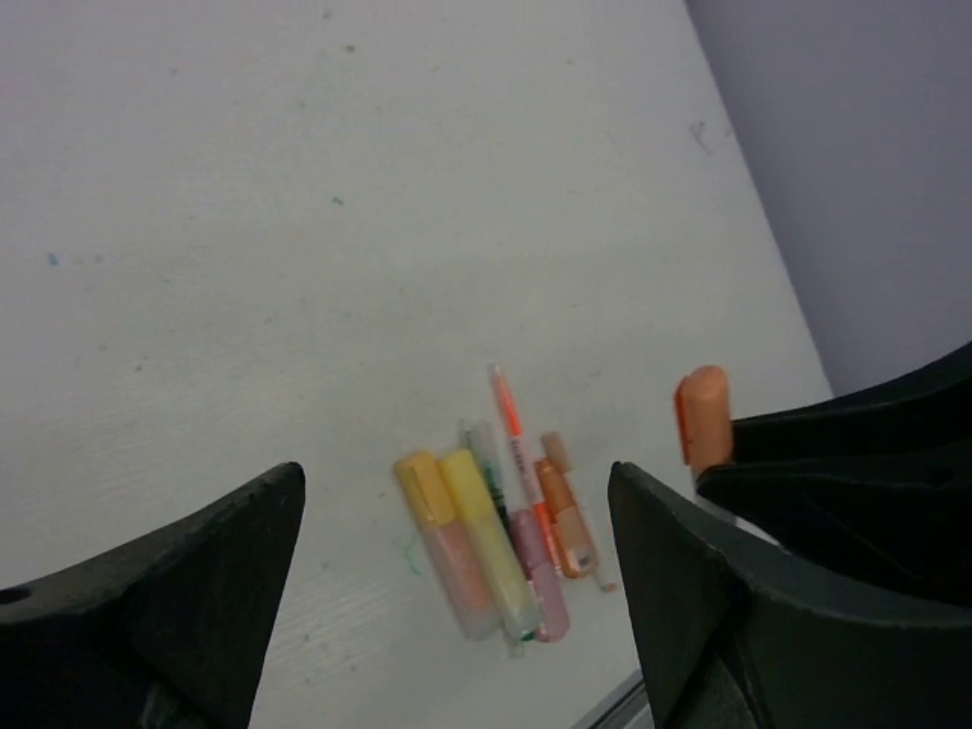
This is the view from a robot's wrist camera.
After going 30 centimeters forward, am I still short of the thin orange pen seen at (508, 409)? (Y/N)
N
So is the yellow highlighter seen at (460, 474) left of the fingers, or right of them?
left
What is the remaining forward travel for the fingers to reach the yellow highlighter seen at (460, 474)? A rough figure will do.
around 4 inches
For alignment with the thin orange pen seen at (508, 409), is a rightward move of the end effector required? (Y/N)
Y
